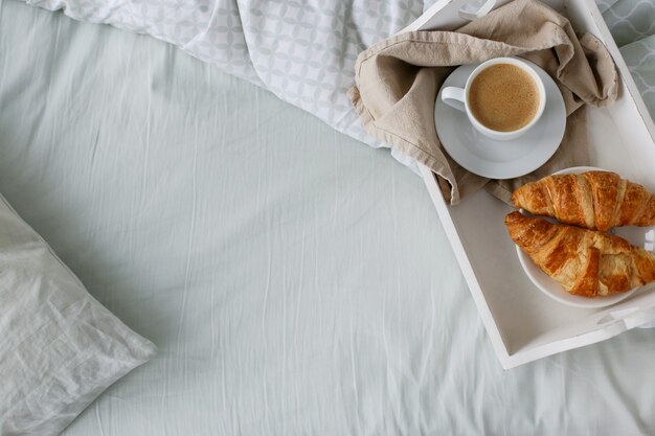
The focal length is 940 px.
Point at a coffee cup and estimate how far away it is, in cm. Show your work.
Location: (500, 98)
Edges: (442, 99), (545, 96)
Span in the image = √((545 − 442)² + (99 − 96)²) = 103 px
Real span ≈ 11.8 cm
Distance from the camera = focal length × real span ÷ span in the image = 940 × 11.8 ÷ 103 = 107.7 cm
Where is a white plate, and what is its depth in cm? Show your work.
Location: (557, 288)
Edges: (544, 293), (654, 226)
Span in the image = √((654 − 544)² + (293 − 226)²) = 129 px
Real span ≈ 14.5 cm
Distance from the camera = focal length × real span ÷ span in the image = 940 × 14.5 ÷ 129 = 105.7 cm
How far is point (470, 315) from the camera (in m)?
1.152
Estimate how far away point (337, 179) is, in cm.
121.0
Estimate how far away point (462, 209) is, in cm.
112.4
